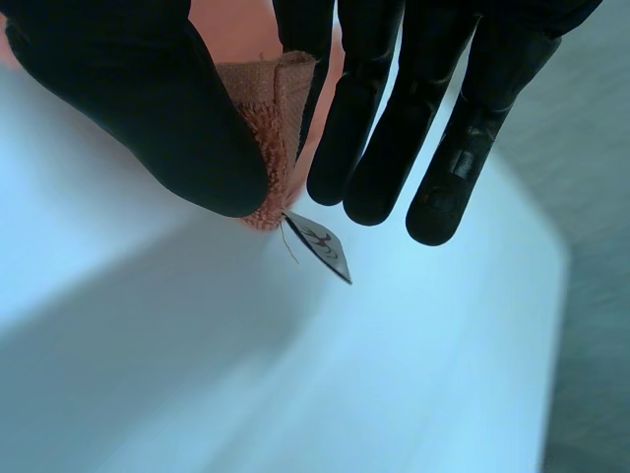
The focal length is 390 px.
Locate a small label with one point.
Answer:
[321, 246]

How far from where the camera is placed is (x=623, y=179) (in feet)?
1.848
